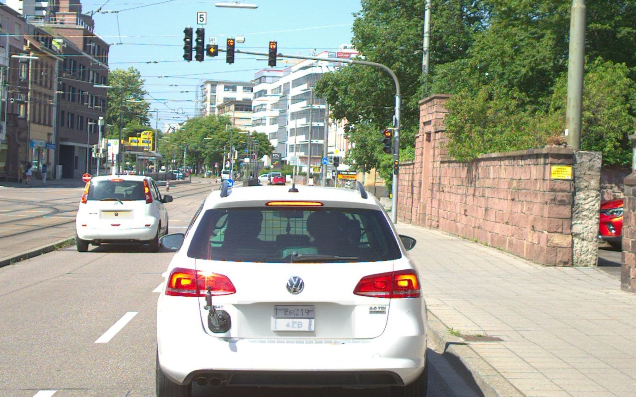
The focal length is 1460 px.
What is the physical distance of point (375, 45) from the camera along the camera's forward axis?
5865 centimetres

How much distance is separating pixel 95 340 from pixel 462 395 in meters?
4.39

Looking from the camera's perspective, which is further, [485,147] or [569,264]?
[485,147]

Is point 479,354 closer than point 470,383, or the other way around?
point 470,383

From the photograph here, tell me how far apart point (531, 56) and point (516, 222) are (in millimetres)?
19062

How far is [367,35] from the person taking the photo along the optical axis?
61.1 metres

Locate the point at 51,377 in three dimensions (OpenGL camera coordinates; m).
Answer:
(-2.00, -1.33, -10.97)

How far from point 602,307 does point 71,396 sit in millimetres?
7800

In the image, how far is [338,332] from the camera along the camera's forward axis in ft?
27.2

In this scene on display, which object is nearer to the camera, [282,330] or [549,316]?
[282,330]

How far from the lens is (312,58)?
1931 inches

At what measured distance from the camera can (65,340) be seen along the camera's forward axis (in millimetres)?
13448

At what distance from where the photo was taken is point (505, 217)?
30.4 meters

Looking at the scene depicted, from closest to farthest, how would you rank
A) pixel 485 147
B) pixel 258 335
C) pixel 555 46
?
pixel 258 335 < pixel 485 147 < pixel 555 46

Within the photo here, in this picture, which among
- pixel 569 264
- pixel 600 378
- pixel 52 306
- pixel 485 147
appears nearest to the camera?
pixel 600 378

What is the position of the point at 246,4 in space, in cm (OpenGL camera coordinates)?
(-290, 780, -5902)

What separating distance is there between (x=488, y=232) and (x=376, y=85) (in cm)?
2704

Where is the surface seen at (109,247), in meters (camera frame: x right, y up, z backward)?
(-4.38, -1.02, -30.78)

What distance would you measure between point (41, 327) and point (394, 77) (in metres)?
44.7

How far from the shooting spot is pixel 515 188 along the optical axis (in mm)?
29309

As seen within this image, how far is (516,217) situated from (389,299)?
20824 millimetres

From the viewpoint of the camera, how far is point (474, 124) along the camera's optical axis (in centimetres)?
3434

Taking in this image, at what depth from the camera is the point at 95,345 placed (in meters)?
13.2
